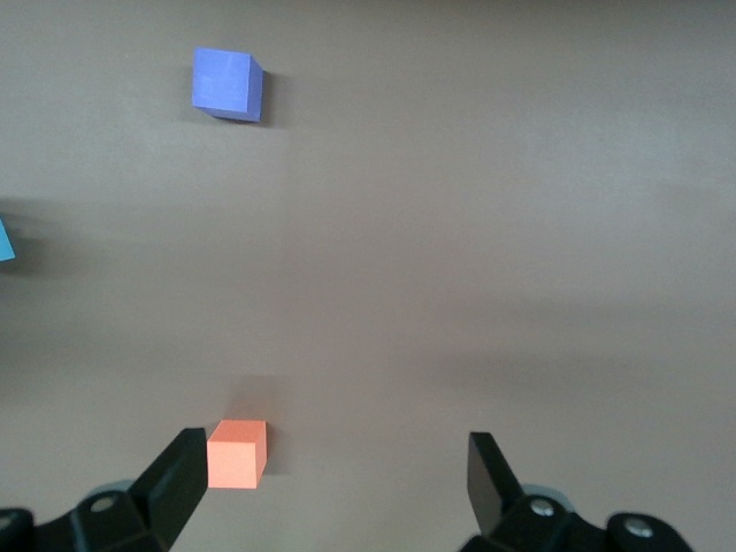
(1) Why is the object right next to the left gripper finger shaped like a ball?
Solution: It's a block, not a ball.
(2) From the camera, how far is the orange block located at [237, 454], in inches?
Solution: 21.6 inches.
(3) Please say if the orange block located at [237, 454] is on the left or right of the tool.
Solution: Left.
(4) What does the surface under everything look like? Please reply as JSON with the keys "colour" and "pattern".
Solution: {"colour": "grey", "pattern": "plain"}
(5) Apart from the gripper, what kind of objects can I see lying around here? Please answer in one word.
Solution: Blocks
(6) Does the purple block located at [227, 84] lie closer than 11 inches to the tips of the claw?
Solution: No.
